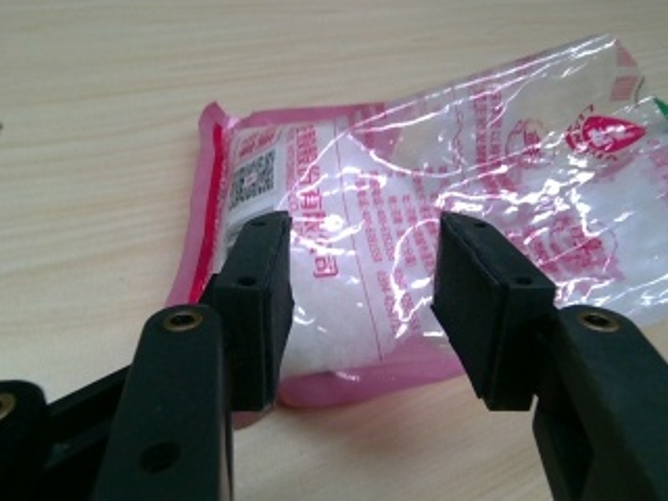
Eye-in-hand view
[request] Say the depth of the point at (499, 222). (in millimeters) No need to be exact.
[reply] 157 millimetres or so.
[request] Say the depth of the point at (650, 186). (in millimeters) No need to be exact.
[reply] 152 millimetres or so.
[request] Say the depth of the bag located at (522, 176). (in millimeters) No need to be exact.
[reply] 165 millimetres or so.
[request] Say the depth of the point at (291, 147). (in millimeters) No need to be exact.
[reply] 166 millimetres or so.
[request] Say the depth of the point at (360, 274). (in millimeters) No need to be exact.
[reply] 148 millimetres or so.
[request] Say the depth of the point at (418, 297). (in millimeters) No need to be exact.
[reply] 142 millimetres or so.
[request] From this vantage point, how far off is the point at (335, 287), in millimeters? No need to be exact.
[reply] Looks like 146 millimetres.
